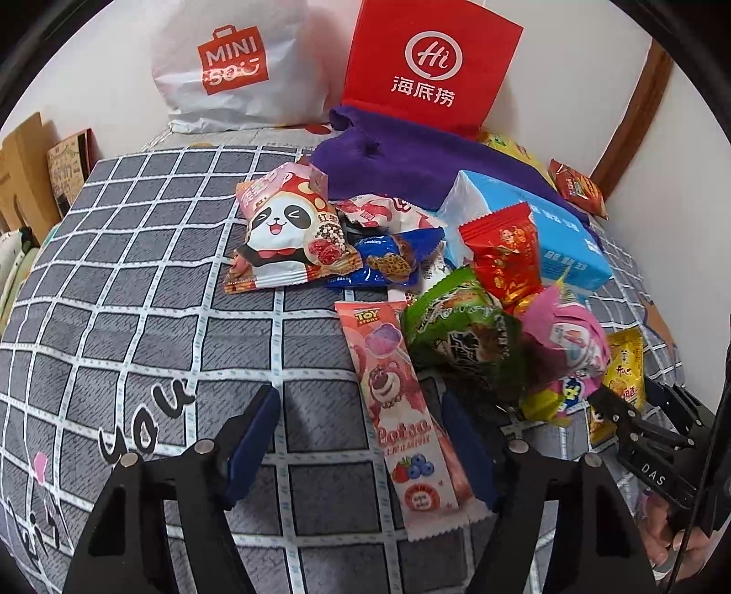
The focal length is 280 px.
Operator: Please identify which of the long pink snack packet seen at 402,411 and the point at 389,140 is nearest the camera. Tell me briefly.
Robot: The long pink snack packet seen at 402,411 is closest.
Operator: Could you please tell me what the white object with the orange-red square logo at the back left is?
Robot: A plastic shopping bag
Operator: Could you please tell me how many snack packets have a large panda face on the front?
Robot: There is one snack packet with a large panda face.
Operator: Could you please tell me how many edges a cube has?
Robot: Twelve edges
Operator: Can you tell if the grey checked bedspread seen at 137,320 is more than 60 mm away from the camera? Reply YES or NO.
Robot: YES
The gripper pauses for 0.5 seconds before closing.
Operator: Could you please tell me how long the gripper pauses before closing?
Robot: The gripper pauses for 0.5 seconds.
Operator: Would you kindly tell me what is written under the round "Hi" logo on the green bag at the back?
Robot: The bag with the "Hi" logo is actually red, not green, and it has white Chinese characters under the logo.
